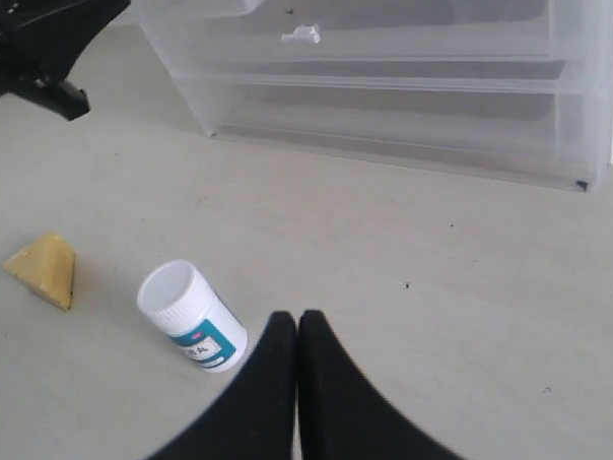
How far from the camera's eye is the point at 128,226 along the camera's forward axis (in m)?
0.46

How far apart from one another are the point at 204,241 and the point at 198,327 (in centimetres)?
14.8

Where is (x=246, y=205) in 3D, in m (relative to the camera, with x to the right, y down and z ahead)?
(-0.051, -0.020, 0.418)

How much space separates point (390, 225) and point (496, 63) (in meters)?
0.12

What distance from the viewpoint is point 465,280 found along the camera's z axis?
295 millimetres

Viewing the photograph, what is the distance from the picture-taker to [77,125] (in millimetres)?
669

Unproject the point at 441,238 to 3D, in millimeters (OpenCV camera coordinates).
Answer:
(87, 5, 322)

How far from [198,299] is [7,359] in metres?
0.23

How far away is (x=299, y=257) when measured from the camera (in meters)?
0.35

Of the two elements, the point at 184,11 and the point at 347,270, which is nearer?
the point at 347,270

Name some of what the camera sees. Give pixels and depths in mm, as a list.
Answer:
- bottle [192,316]: 261 mm
- sponge [44,267]: 405 mm
- tab handle [301,35]: 341 mm

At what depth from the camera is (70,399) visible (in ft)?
1.12

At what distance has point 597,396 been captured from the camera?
0.23m

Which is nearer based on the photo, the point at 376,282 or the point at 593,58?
the point at 593,58

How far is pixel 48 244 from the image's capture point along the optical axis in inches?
16.86

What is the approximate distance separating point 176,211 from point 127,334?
125 mm

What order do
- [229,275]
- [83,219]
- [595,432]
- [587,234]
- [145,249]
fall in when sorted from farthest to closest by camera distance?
[83,219] → [145,249] → [229,275] → [587,234] → [595,432]

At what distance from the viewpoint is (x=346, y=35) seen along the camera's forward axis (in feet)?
1.08
